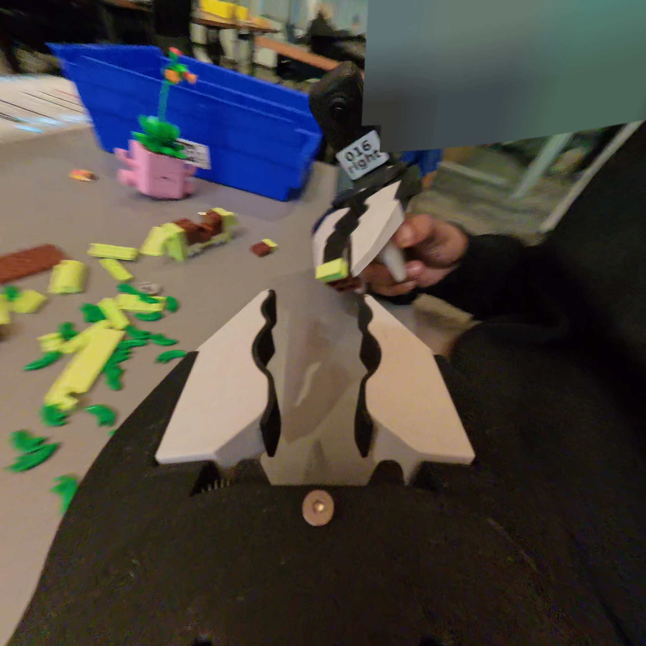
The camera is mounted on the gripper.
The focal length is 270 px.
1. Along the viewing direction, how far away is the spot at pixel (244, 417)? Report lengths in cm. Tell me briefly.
Its depth is about 7.1cm.
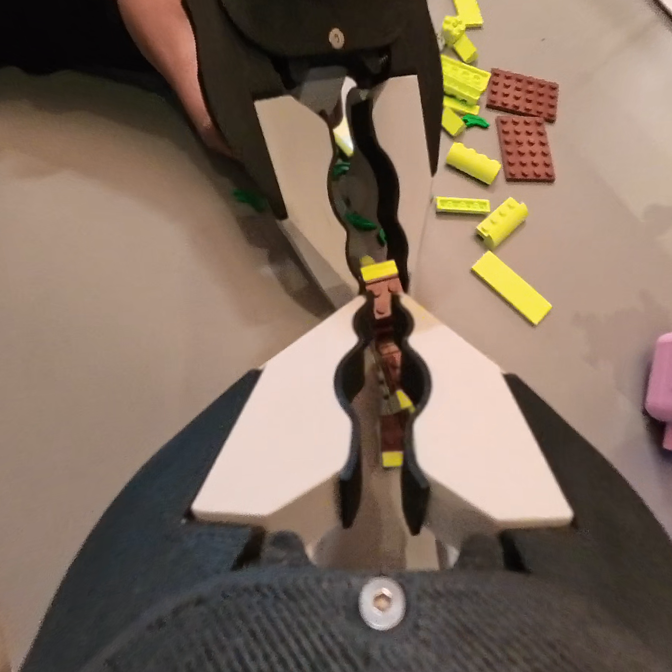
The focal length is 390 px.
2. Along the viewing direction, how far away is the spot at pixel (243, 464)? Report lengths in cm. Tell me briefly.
Its depth is about 7.5cm.
